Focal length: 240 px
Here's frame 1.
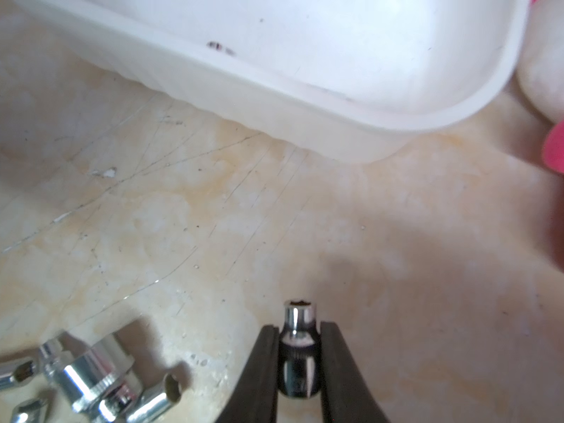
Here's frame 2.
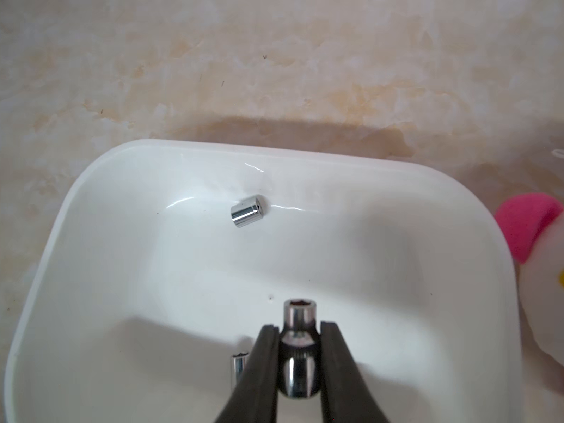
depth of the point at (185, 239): 201 millimeters
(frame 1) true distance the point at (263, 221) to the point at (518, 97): 189 millimeters
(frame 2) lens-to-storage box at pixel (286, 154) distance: 135 millimeters
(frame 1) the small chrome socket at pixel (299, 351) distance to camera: 85 millimeters
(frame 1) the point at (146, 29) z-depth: 85 millimeters
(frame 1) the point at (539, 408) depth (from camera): 120 millimeters
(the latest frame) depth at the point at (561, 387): 138 millimeters
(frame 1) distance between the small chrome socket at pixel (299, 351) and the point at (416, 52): 182 millimeters
